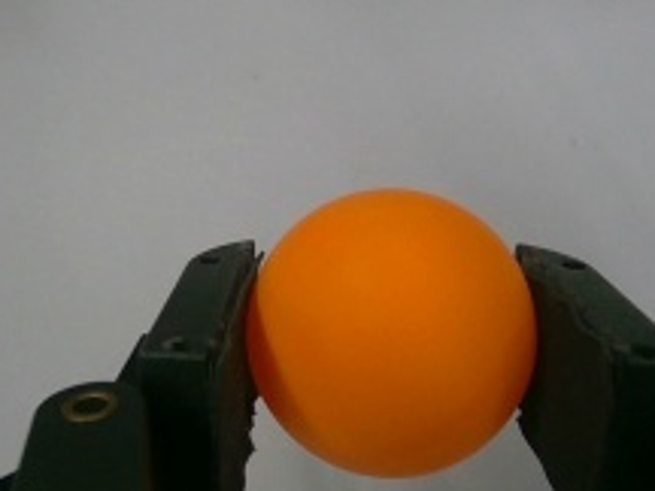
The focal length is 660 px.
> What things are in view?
An orange ball and gripper jaws
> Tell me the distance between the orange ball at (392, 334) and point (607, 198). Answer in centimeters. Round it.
About 15 cm
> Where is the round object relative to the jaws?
The round object is held between the two gripper jaws.
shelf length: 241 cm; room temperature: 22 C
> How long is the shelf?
241 cm
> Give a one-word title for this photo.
Grip
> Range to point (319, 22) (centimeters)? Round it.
About 23 cm
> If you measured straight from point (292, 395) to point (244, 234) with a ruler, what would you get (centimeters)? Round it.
About 12 cm
